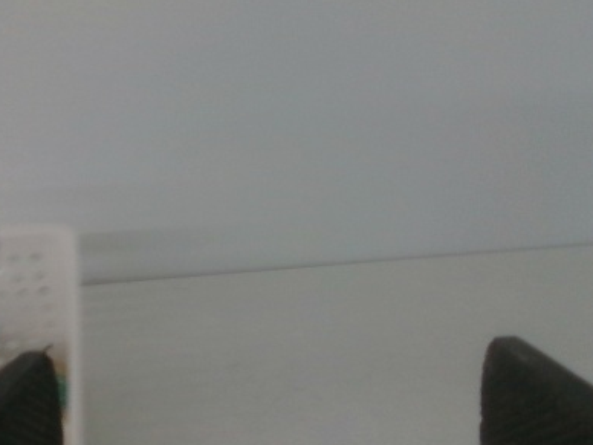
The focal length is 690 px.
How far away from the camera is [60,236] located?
1.542 feet

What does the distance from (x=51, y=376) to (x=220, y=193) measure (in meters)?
0.499

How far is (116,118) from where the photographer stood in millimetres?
540

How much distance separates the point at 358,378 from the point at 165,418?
6.35 inches

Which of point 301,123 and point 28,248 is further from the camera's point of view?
point 301,123

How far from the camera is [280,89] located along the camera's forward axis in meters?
0.554

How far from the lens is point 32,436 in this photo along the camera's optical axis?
0.102m

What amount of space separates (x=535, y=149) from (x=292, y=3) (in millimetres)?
276

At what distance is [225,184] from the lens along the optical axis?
1.970 feet

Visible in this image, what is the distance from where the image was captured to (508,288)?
0.685 meters

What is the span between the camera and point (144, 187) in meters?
0.586

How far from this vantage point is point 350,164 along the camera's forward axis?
0.616 meters

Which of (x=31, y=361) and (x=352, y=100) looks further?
(x=352, y=100)

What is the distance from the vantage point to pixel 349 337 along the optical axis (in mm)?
619

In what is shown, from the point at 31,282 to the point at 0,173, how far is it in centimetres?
11.8

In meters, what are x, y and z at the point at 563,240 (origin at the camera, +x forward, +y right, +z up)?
(0.732, 0.272, -0.019)

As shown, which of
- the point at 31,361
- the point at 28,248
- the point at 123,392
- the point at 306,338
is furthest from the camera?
the point at 306,338

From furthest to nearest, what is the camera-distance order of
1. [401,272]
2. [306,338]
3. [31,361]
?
[401,272], [306,338], [31,361]

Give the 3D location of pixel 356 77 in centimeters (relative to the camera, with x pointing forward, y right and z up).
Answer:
(56.2, 4.8, 11.7)

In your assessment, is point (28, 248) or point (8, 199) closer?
point (28, 248)

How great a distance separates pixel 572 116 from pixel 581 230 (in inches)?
5.73

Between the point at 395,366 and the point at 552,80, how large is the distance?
276mm

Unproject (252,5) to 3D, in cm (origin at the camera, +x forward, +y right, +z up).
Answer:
(50.6, -3.2, 15.9)
